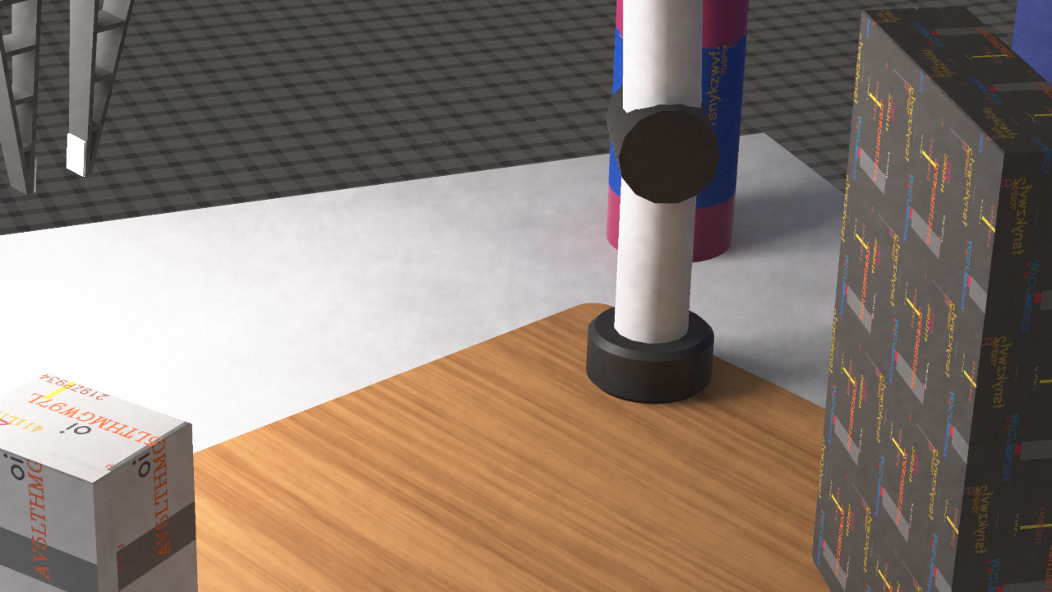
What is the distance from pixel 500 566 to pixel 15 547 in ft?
1.004

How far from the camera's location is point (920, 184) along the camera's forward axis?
3.711ft

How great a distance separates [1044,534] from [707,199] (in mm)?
575

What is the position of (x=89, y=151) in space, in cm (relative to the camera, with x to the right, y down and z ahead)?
(-25.5, -8.4, 143.2)

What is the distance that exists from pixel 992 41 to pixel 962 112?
0.097m

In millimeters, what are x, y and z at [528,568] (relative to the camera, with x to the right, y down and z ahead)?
(1, 146, 1314)

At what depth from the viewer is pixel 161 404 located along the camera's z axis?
1.470 meters

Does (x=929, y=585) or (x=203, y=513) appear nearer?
(x=929, y=585)

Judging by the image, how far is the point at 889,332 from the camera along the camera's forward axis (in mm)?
1184

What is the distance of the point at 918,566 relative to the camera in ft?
3.823

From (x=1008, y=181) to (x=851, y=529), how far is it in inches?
11.06

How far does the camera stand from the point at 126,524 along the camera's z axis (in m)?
1.085

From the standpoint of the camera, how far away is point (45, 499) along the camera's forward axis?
1077 mm

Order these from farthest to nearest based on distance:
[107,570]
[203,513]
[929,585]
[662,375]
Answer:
1. [662,375]
2. [203,513]
3. [929,585]
4. [107,570]

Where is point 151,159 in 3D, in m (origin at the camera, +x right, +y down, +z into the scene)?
(-0.592, -0.216, 3.874)

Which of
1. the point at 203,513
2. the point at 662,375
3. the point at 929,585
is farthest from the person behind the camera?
the point at 662,375

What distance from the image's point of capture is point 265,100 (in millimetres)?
4117

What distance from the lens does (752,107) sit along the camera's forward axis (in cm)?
415.3

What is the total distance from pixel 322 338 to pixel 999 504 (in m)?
0.567

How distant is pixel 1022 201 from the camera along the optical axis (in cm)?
104.3

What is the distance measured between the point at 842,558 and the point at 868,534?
0.048 m

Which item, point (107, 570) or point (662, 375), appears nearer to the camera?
point (107, 570)
